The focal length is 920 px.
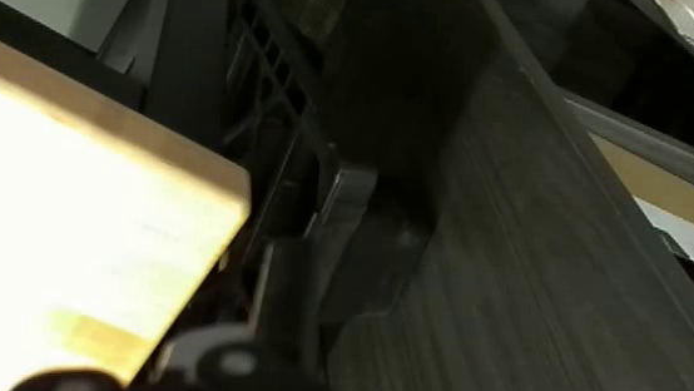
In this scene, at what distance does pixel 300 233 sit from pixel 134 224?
35.0 cm

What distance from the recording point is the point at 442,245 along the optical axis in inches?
32.36

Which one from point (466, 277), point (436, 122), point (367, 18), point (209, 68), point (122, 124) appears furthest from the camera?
point (367, 18)

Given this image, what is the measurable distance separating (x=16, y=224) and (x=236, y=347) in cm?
38.3

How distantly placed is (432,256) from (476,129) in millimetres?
122

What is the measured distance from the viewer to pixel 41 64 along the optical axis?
46.3 centimetres

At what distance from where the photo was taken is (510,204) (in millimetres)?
722

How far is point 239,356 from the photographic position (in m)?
0.116

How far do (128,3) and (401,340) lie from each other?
0.832 meters

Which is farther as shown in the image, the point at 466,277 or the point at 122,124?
the point at 466,277

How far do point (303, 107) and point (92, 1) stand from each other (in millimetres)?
791

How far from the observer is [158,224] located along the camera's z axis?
0.479m

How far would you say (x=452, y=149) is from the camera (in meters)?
0.867

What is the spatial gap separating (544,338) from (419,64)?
1.626ft

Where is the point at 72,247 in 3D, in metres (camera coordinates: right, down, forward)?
(-0.140, 0.027, 0.480)

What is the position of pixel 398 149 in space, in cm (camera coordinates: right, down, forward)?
(5.8, -5.1, 101.4)

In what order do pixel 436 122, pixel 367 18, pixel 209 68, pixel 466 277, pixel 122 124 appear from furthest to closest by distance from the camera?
pixel 367 18 > pixel 436 122 > pixel 466 277 > pixel 209 68 > pixel 122 124

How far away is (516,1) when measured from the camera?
4.753 feet

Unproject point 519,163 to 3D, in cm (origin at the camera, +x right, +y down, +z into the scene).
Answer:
(13.9, -2.6, 72.9)

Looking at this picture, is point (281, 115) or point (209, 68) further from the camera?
point (281, 115)

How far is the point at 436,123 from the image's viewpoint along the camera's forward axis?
3.058 feet

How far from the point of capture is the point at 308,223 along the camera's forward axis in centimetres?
80.2
